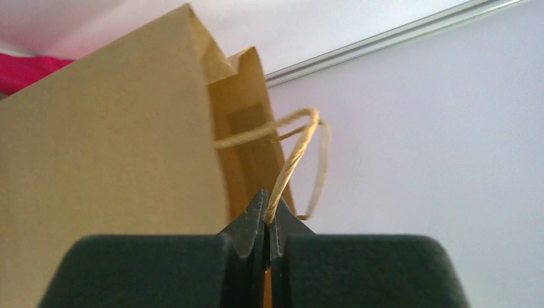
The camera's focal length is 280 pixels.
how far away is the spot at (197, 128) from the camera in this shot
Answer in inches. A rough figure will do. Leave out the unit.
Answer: 7
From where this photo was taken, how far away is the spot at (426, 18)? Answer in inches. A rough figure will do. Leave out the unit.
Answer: 23
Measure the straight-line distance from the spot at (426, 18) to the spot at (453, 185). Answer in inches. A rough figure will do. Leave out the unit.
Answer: 14
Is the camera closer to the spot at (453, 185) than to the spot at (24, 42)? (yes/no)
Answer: no
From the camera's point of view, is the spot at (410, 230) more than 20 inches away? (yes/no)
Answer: yes
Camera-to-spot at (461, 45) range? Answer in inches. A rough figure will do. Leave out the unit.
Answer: 23
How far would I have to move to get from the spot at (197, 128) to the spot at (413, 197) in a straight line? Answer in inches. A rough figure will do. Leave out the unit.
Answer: 24
